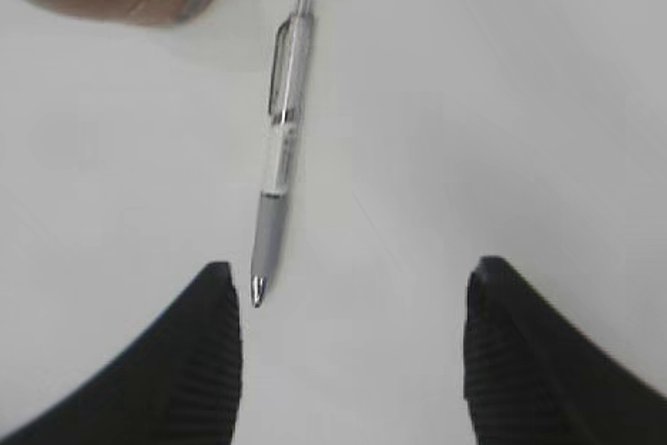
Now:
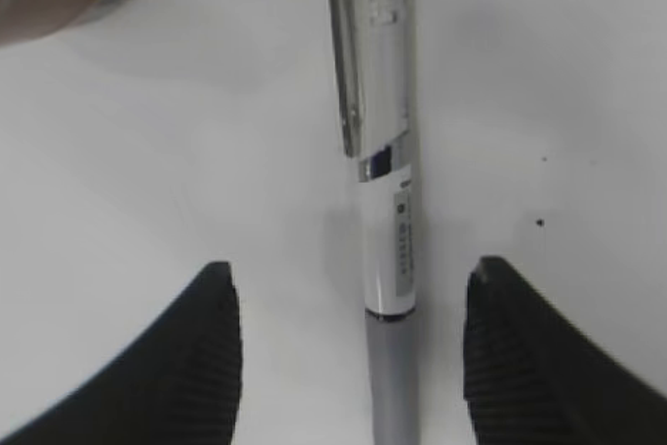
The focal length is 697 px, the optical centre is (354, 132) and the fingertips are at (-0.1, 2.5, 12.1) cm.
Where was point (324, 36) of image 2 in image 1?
[270, 58]
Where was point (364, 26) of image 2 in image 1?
[286, 55]
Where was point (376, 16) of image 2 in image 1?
[292, 51]
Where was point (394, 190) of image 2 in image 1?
[284, 132]
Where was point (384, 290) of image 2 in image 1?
[270, 181]
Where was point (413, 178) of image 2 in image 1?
[296, 132]
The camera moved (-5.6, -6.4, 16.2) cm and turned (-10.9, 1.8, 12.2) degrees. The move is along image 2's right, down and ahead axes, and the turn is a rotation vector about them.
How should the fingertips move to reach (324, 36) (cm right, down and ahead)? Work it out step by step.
Same point in image 1: (270, 58)
Lens distortion: small
Without the rotation = (270, 58) rotated by (10.9, -1.8, -12.2) degrees = (215, -57)
Parallax in x = 215 - 324 = -109 px
Pixels from centre = 215 - 354 = -139 px
Depth = (focal length · move right - pixels from centre · move ahead) / parallax = (697 · (-5.6) - (-139) · 16.2) / (-109) = (-3903.2 - (-2251.8)) / (-109) = -1651.4 / (-109) = 15.2 cm
Right of the camera = (x - centre x) · depth / focal length = (324 - 354) · 15.2 / 697 = -0.7 cm
Down from the camera = (y - centre y) · depth / focal length = (36 - 132) · 15.2 / 697 = -2.1 cm
From the fingertips = (right, down, depth) - fingertips = (-0.7, -2.1, 15.2) - (-0.1, 2.5, 12.1) = (-0.6, -4.6, 3.1) cm
Is that point where the fingertips would close? no
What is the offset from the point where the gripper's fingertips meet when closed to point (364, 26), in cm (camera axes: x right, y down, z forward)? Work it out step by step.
Same point in image 1: (286, 55)
Lens distortion: small
Without the rotation = (286, 55) rotated by (10.9, -1.8, -12.2) degrees = (231, -64)
Parallax in x = 231 - 364 = -133 px
Pixels from centre = 231 - 354 = -123 px
Depth = (focal length · move right - pixels from centre · move ahead) / parallax = (697 · (-5.6) - (-123) · 16.2) / (-133) = (-3903.2 - (-1992.6)) / (-133) = -1910.6 / (-133) = 14.4 cm
Right of the camera = (x - centre x) · depth / focal length = (364 - 354) · 14.4 / 697 = 0.2 cm
Down from the camera = (y - centre y) · depth / focal length = (26 - 132) · 14.4 / 697 = -2.2 cm
From the fingertips = (right, down, depth) - fingertips = (0.2, -2.2, 14.4) - (-0.1, 2.5, 12.1) = (0.3, -4.7, 2.3) cm
Is that point where the fingertips would close? no
